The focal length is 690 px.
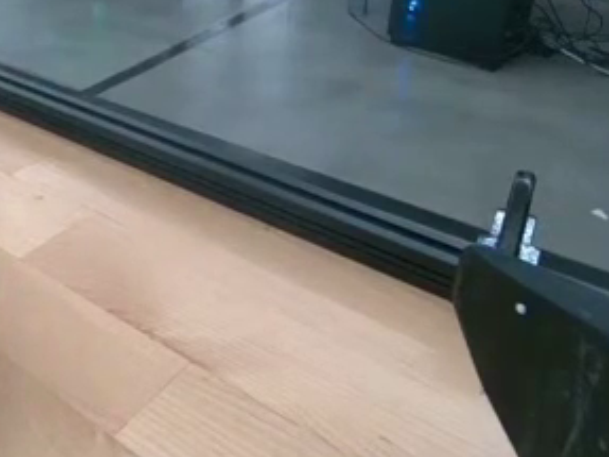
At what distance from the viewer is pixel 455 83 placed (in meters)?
2.640

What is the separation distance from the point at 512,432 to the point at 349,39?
2.965m

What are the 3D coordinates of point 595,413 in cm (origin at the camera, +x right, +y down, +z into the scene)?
(3.1, 2.0, 8.6)

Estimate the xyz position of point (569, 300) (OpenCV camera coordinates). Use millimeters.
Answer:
(31, 8, 92)

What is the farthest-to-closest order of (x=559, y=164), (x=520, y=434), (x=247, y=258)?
(x=559, y=164) > (x=247, y=258) > (x=520, y=434)

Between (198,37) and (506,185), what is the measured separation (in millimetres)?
1449

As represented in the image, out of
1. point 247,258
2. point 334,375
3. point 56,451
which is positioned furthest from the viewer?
point 247,258

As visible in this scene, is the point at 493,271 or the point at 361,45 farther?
the point at 361,45

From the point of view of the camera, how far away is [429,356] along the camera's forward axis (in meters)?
0.316

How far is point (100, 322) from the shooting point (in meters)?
0.308

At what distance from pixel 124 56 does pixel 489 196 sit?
147.8cm

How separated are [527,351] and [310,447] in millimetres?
186

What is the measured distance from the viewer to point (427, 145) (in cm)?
222.4

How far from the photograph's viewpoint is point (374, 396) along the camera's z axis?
29.4 cm

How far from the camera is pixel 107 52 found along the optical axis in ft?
8.743

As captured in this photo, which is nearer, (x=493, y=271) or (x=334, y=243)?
(x=493, y=271)

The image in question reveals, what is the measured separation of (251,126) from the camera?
2.233 metres

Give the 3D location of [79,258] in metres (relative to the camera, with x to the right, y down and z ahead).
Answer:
(-0.116, 0.016, 0.343)

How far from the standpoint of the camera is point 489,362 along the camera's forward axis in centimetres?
10.6

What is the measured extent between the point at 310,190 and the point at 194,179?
6.8 centimetres

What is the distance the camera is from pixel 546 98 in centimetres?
258.3

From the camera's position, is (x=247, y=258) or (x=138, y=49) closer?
(x=247, y=258)

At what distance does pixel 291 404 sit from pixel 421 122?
84.63 inches
